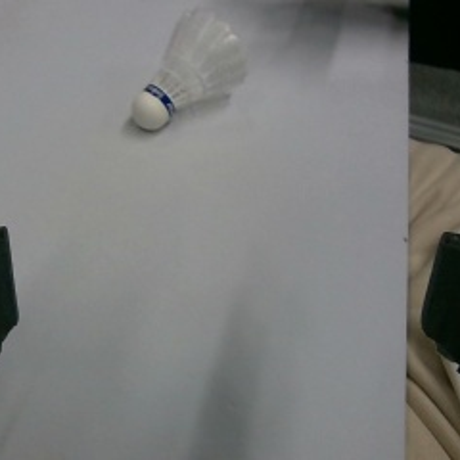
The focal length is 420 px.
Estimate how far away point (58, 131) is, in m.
0.285
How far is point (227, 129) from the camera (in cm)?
29.6
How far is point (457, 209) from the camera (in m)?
0.322
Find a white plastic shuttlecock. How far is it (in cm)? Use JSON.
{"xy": [202, 71], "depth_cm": 27.5}
